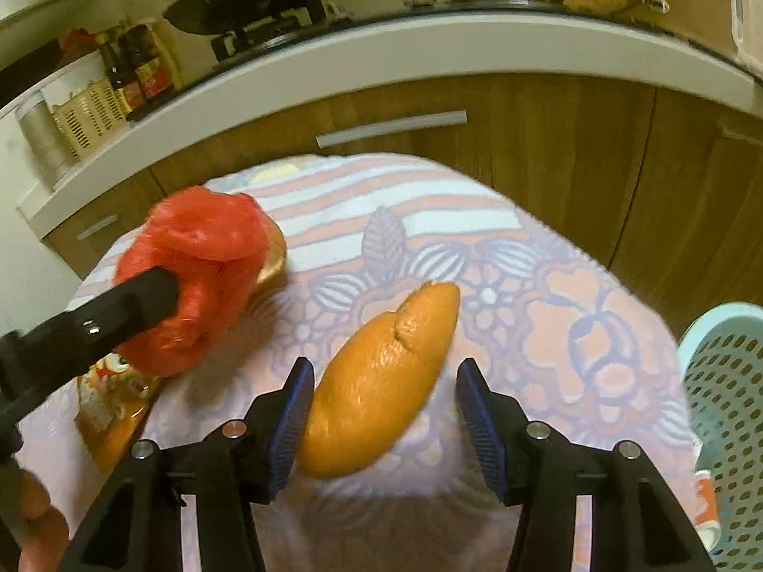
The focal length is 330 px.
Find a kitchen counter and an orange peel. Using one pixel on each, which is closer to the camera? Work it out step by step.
Kitchen counter: pixel (389, 50), depth ≈ 21.7 cm
Orange peel: pixel (384, 384), depth ≈ 11.2 cm
Compare the depths: 11.2 < 21.7
Closer to the camera: orange peel
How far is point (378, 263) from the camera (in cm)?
18.1
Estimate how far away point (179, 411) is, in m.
0.152
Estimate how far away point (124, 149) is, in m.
0.265
